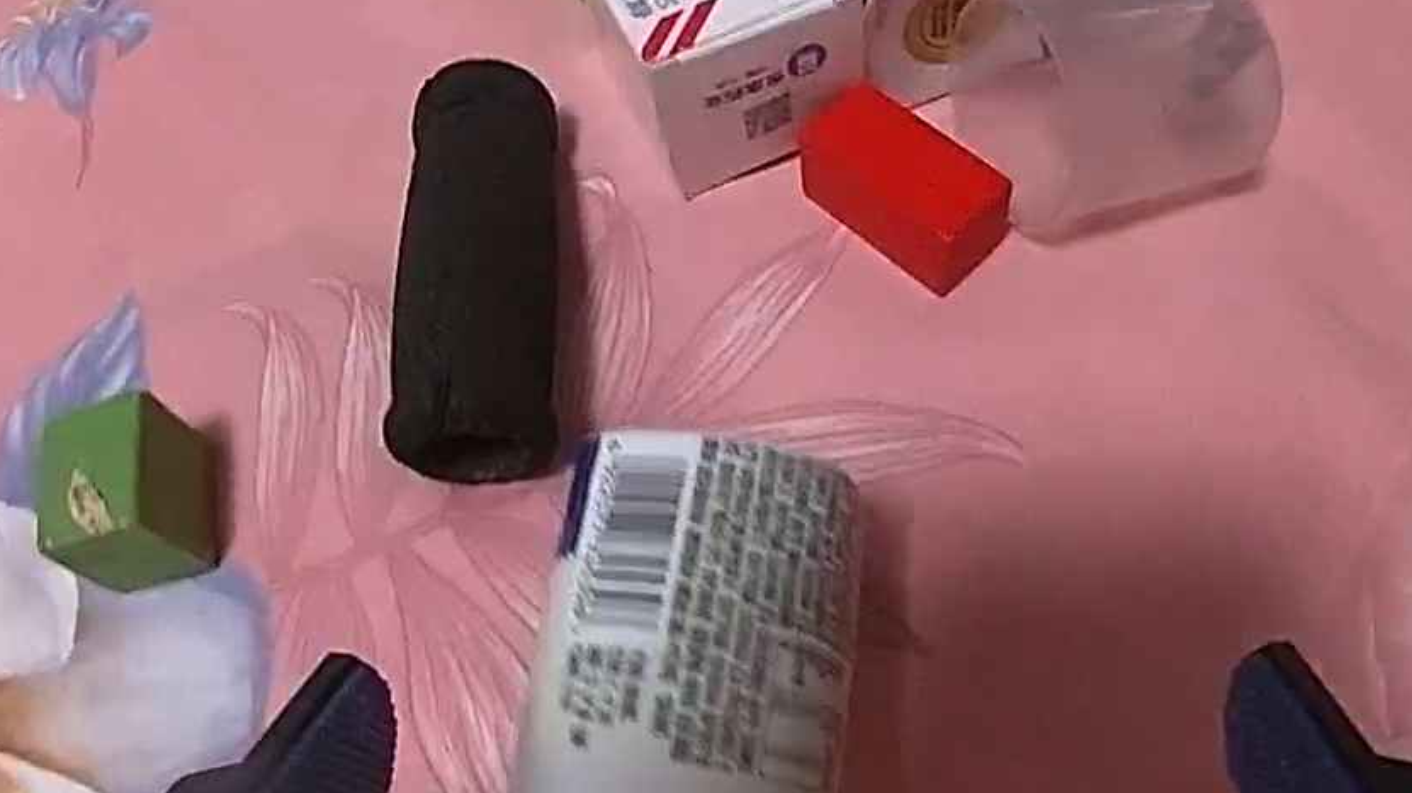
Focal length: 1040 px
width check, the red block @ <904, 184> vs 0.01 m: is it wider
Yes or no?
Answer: Yes
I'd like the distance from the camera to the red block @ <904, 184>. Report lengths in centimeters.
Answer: 19.4
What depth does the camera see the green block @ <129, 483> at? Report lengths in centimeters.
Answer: 16.5
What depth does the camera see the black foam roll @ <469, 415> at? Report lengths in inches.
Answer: 6.7
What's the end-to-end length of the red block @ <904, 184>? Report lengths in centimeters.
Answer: 4.4
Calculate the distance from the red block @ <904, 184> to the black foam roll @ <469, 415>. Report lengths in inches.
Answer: 3.6
